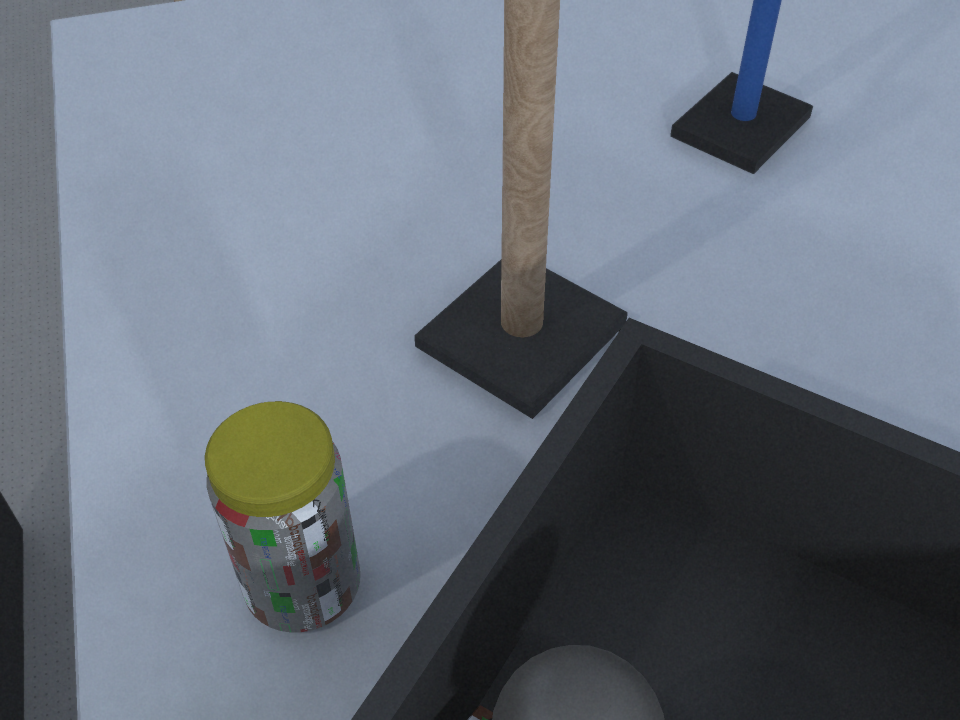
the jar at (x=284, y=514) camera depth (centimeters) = 51.0
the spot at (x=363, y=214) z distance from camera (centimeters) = 81.4
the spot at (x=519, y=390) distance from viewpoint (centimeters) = 68.2
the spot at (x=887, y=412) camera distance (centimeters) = 68.8
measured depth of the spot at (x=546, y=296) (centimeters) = 73.6
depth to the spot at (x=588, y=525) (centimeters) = 62.8
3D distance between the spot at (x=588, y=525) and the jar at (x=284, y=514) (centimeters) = 19.4
